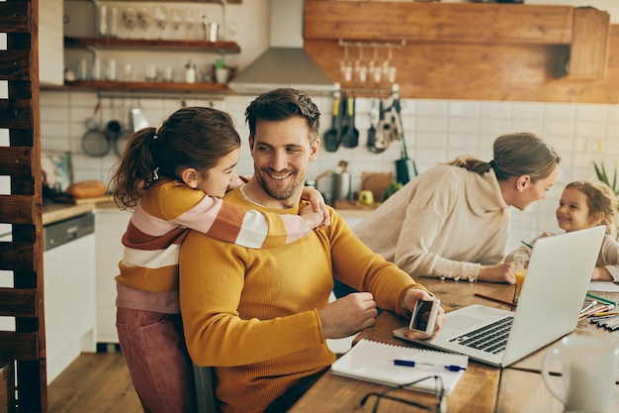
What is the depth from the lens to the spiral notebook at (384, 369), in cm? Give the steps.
Edge pixels: (339, 357), (460, 377)
Actual size across the view ≈ 23.0 cm
Size in pixels = sqrt((460 - 339)^2 + (377 - 357)^2) = 123 px
Focal length ≈ 620 px
Distance = focal length * actual size / size in pixels = 620 * 23.0 / 123 = 115.9 cm
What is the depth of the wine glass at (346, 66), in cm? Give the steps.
Edge pixels: (346, 45), (346, 82)
Actual size across the view ≈ 24.2 cm
Size in pixels = 82 - 45 = 37 px
Distance = focal length * actual size / size in pixels = 620 * 24.2 / 37 = 405.5 cm
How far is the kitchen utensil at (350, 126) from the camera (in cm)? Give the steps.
Edge pixels: (352, 96), (349, 148)
Actual size across the view ≈ 34.4 cm
Size in pixels = sqrt((352 - 349)^2 + (148 - 96)^2) = 52 px
Distance = focal length * actual size / size in pixels = 620 * 34.4 / 52 = 410.2 cm
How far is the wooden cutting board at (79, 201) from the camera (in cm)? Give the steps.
Edge pixels: (55, 200), (111, 200)
Actual size across the view ≈ 31.9 cm
Size in pixels = 111 - 55 = 56 px
Distance = focal length * actual size / size in pixels = 620 * 31.9 / 56 = 353.2 cm
